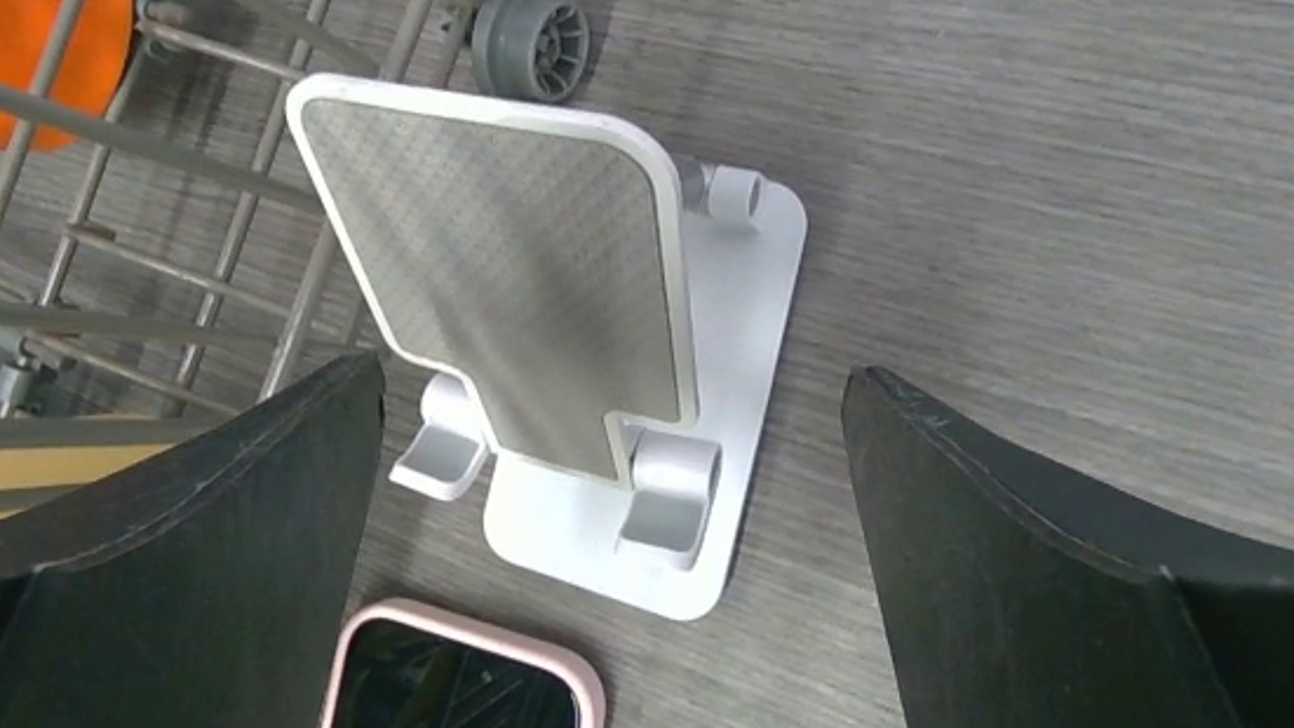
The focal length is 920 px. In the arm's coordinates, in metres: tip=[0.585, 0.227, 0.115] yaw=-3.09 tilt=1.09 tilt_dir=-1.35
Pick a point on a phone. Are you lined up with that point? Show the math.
Phone: pixel (463, 722)
Spot straight below the gripper: (632, 389)
Offset right in the picture: about -0.068 m
Offset up in the picture: about -0.079 m
Picture right, in the arm's axes = (cos(yaw), sin(yaw)) = (cos(-3.09), sin(-3.09)) = (-0.999, -0.052)
Picture up, in the arm's axes = (-sin(yaw), cos(yaw)) = (0.052, -0.999)
Move = offset right * picture right + offset up * picture up = -0.068 * (-0.999, -0.052) + (-0.079) * (0.052, -0.999) = (0.064, 0.082) m
Goal = tip + move = (0.585, 0.227) + (0.064, 0.082) = (0.649, 0.309) m
Length of the move = sqrt(0.064^2 + 0.082^2) = 0.104 m
Lined up (within 0.02 m)? 0.104 >= 0.02, so no
